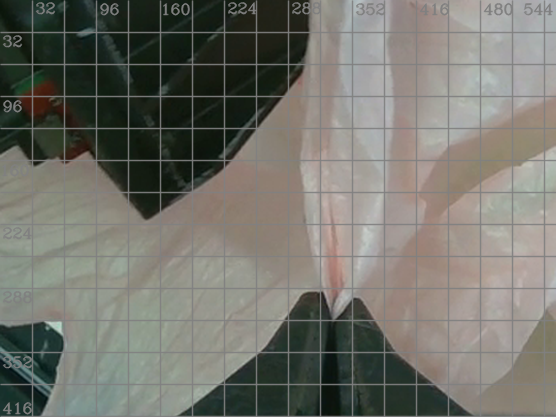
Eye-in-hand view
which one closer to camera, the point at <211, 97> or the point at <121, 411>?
The point at <211, 97>
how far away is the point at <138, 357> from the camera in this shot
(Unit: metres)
Approximately 0.266 metres
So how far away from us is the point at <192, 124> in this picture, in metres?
Approximately 0.149 metres
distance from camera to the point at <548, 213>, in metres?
Approximately 0.196 metres
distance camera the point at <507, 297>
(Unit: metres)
Approximately 0.195 metres
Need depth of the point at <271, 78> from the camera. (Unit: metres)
Approximately 0.160 metres
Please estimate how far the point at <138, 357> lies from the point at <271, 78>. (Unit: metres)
Approximately 0.146 metres
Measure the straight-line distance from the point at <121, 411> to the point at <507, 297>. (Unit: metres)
Approximately 0.154 metres
